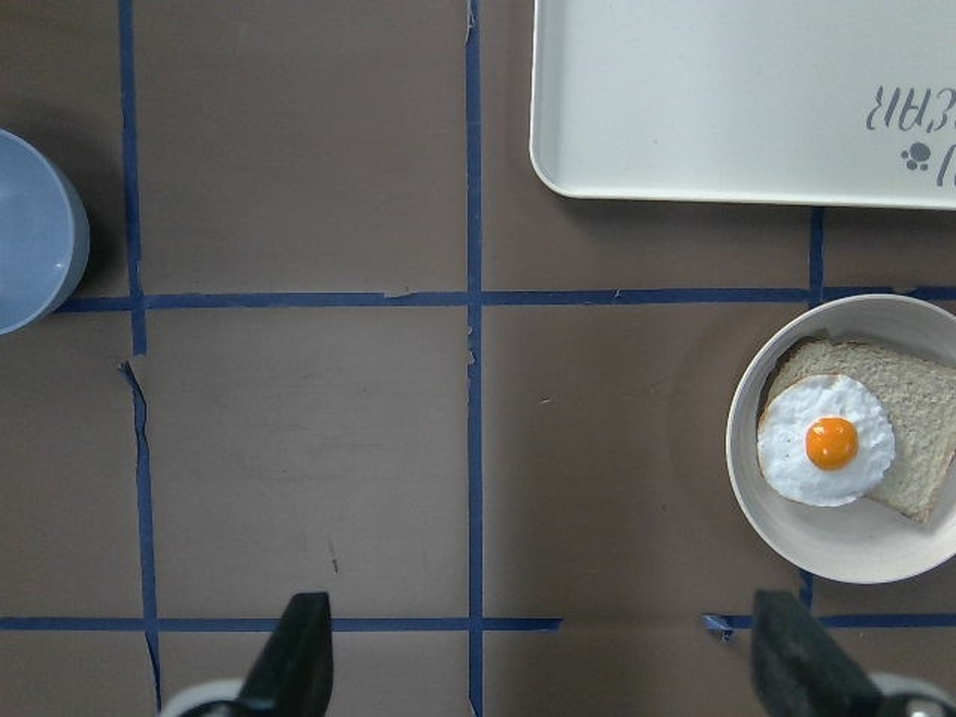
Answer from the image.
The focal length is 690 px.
For the fingers to line up with the fried egg at (825,432), the hand should shift 216 millimetres right.
The TCP must translate sideways to align with the bread at (914,389), by 284 millimetres right.
Measured along the approach axis, the fingertips are short of the fried egg at (825,432) by 307 millimetres.
For the fingertips to be even with the bread at (914,389), the arm must advance 322 millimetres.
